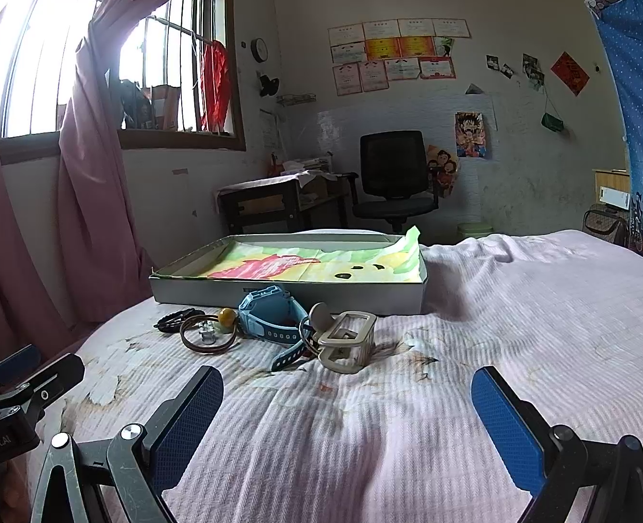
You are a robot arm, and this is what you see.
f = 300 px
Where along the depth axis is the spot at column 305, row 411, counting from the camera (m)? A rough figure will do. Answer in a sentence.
The distance from the camera to the spot at column 305, row 411 is 0.16 metres.
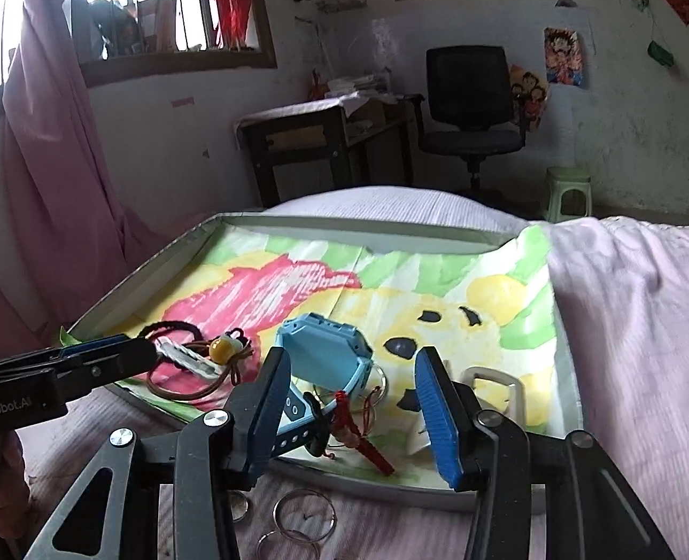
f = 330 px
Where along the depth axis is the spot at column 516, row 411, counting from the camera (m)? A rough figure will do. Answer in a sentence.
The distance from the camera to the spot at column 516, row 411 is 0.13 metres.
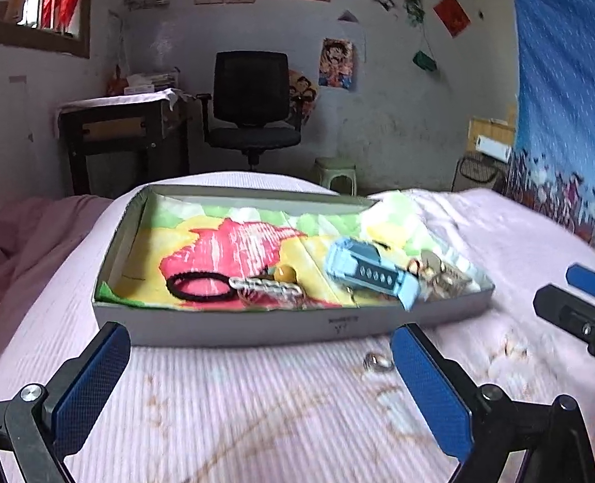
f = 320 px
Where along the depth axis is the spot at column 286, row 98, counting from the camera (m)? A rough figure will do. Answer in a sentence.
The distance from the camera to the spot at column 286, row 98 is 1.79 metres.
